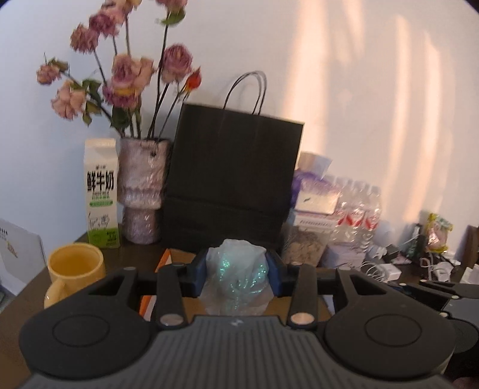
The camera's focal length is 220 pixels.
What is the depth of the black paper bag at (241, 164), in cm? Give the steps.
Real size ≈ 25.0 cm
Edge pixels: (172, 152), (292, 173)
Apparent size = √((292 − 172)² + (173 − 152)²) = 122 px
Distance = focal length × real size / apparent size = 220 × 25.0 / 122 = 45.1 cm
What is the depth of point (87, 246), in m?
0.30
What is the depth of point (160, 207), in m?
0.47
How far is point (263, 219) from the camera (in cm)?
47.4
